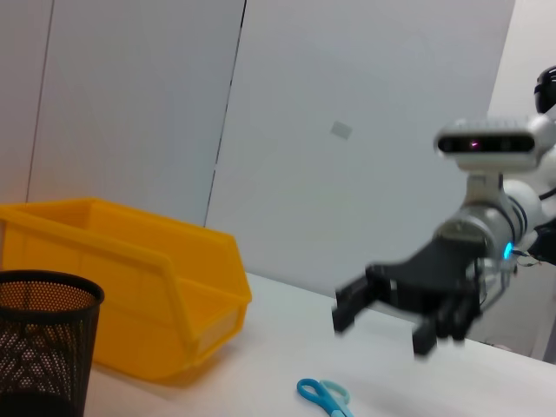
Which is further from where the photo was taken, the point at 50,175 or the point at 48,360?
the point at 50,175

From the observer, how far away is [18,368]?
0.331 meters

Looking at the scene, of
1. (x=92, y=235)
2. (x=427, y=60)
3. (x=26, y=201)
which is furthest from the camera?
(x=427, y=60)

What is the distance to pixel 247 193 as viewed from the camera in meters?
0.882

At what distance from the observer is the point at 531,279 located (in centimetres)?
233.6

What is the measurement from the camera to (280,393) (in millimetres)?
500

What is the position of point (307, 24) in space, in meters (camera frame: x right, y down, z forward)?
(0.055, -0.288, 0.823)

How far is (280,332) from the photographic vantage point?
2.143ft

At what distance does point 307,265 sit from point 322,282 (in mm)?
37

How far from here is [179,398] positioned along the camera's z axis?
0.458 meters

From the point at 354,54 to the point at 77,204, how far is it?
468mm

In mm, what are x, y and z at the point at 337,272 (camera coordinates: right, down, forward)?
(105, 99, 852)

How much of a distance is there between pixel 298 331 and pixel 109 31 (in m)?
0.414

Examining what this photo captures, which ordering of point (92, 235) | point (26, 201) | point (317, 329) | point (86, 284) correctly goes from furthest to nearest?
point (317, 329) → point (26, 201) → point (92, 235) → point (86, 284)

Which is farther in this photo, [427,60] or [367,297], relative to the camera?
[427,60]

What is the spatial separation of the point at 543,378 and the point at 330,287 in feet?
1.048

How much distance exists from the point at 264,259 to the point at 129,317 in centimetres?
43.6

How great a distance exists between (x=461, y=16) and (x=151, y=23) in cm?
43.9

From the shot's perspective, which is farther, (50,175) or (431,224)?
(431,224)

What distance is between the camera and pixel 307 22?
0.823m

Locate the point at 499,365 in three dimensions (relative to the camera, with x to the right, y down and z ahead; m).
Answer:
(0.295, 0.202, 0.696)

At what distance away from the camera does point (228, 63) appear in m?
0.845

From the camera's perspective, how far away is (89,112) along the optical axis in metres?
0.576
